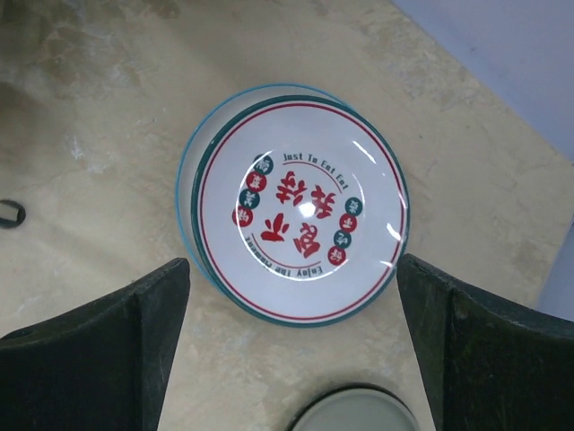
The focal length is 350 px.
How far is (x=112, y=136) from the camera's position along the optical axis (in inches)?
12.24

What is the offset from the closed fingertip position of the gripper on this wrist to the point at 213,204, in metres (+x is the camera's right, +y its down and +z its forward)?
(-0.064, -0.029, 0.137)

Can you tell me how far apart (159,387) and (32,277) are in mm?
238

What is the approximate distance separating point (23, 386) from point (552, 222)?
1.724ft

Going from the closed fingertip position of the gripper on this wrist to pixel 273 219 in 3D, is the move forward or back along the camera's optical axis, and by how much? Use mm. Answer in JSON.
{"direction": "forward", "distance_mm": 162}

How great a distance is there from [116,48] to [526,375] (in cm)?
37.7

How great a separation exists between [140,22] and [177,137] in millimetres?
115

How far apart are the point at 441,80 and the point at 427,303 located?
1.235 ft

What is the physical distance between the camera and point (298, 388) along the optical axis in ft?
1.078

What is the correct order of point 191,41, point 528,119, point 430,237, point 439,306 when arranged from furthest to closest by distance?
point 528,119
point 430,237
point 191,41
point 439,306

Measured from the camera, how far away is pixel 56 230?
29.1 cm

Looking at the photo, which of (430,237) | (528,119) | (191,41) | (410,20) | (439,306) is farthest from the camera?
(528,119)

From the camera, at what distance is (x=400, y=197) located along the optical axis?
0.337m

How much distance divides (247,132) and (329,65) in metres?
0.144

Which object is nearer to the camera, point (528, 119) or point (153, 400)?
point (153, 400)

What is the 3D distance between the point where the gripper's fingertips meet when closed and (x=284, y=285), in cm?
16.5

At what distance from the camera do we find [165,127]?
324mm

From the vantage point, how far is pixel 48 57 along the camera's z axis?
0.304 meters

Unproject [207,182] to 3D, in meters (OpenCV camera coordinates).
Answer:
(-0.068, -0.030, 0.281)

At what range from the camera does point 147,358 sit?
0.350 feet

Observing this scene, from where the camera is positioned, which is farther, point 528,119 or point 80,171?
point 528,119

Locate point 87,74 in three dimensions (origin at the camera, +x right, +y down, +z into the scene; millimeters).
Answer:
(-184, -130, 311)

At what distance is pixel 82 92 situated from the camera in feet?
1.012

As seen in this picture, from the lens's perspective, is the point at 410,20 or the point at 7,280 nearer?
the point at 7,280

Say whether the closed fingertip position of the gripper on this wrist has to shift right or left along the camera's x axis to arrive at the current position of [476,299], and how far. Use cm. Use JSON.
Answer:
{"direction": "right", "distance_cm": 4.9}

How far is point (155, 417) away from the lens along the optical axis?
11.2 centimetres

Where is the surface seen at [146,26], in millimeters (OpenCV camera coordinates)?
(-138, -183, 329)
